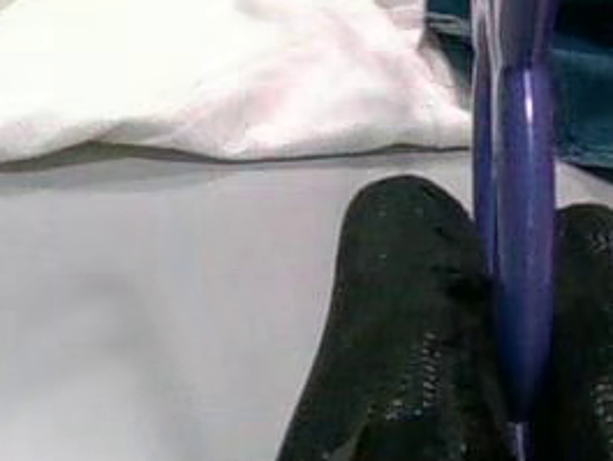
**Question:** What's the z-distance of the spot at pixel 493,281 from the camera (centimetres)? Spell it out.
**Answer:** seven centimetres

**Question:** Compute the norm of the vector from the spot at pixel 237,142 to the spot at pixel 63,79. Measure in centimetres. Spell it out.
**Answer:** seven centimetres

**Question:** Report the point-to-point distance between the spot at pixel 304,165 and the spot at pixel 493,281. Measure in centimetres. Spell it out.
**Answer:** twenty-six centimetres

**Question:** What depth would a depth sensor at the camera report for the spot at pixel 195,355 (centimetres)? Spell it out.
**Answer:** twenty-five centimetres

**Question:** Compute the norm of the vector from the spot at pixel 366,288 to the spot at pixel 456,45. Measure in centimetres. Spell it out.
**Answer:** thirty-three centimetres

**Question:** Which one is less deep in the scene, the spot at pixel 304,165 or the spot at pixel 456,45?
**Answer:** the spot at pixel 304,165

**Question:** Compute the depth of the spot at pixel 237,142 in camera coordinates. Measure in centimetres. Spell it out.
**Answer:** thirty-three centimetres

